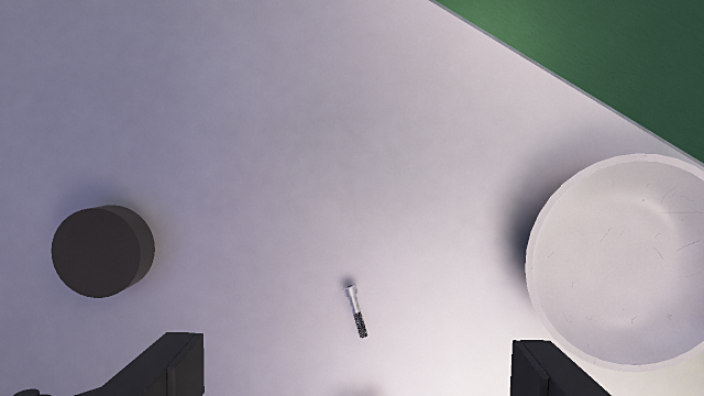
**Question:** Estimate how far from the lens the spot at (42, 8) is. [centimetres] Leave out the unit.
**Answer:** 22.9

**Question:** How far is the spot at (263, 330) from where the picture was taken (centimetres)? Leave out the unit.
**Answer:** 23.7

**Question:** What is the depth value of the bowl at (623, 263) (centimetres)? Leave out the unit.
**Answer:** 22.5

**Question:** Next, the distance between the cap at (102, 250) and the bowl at (623, 263). [centimetres] Leave out the unit.
**Answer:** 22.6

**Question:** Let me know the depth of the spot at (127, 195). [centimetres] Leave out the unit.
**Answer:** 23.5

